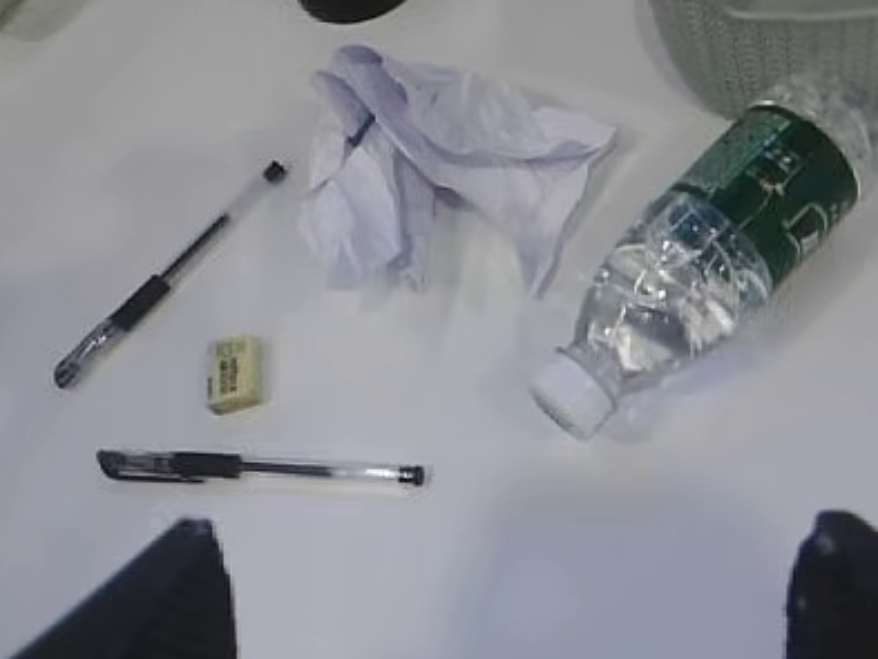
Measured from the fingertips, the pen at column 139, row 304 is 44.8 centimeters away.
Measured from the fingertips, the bottle is 31.1 centimeters away.
Measured from the fingertips, the eraser is 38.6 centimeters away.
